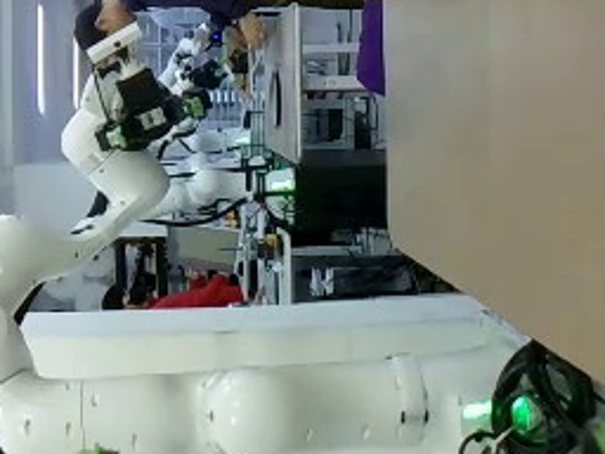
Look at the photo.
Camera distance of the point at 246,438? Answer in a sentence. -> In camera coordinates, the point at 246,438 has a depth of 94.4 cm.
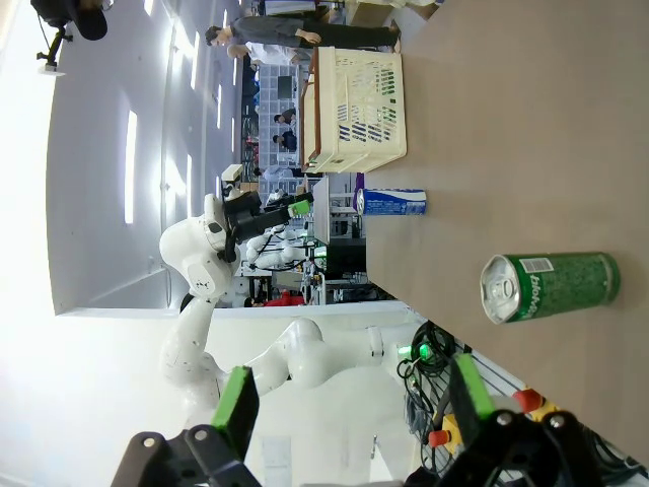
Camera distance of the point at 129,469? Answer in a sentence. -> In camera coordinates, the point at 129,469 has a depth of 8.3 cm.
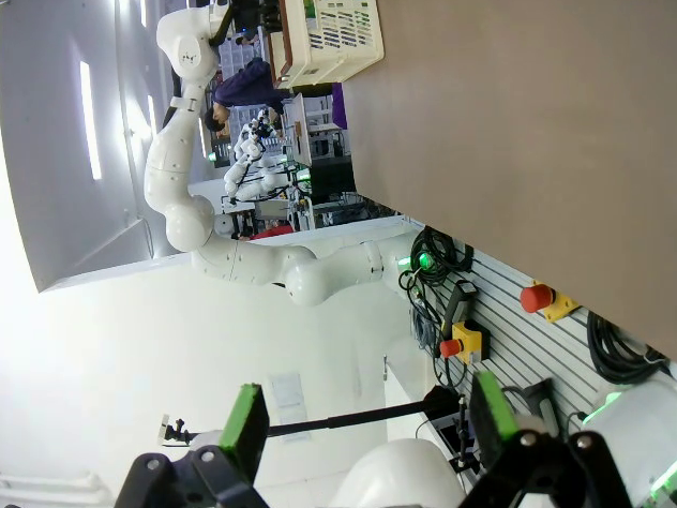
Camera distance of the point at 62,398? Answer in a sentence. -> In camera coordinates, the point at 62,398 has a depth of 144.3 cm.
